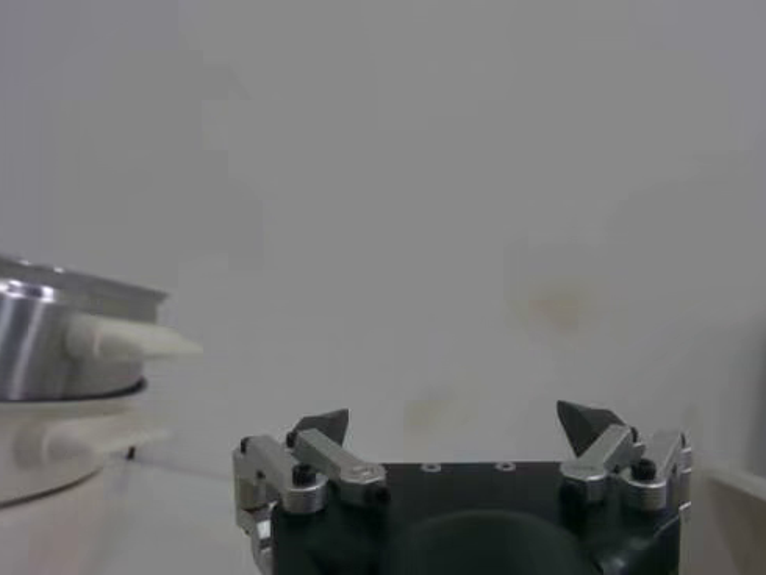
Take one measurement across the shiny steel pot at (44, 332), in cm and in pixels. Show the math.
Physical size: about 7.5 cm
Opposite edges: (63, 269), (63, 399)
Apparent size = 399 - 269 = 130 px
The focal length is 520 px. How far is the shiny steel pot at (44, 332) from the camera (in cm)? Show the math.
Depth = focal length * physical size / apparent size = 520 * 7.5 / 130 = 30.0 cm
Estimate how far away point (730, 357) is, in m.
0.75
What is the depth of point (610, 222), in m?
0.76
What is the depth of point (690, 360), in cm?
75.0
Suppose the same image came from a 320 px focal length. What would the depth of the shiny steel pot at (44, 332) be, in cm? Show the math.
Depth = focal length * physical size / apparent size = 320 * 7.5 / 130 = 18.5 cm
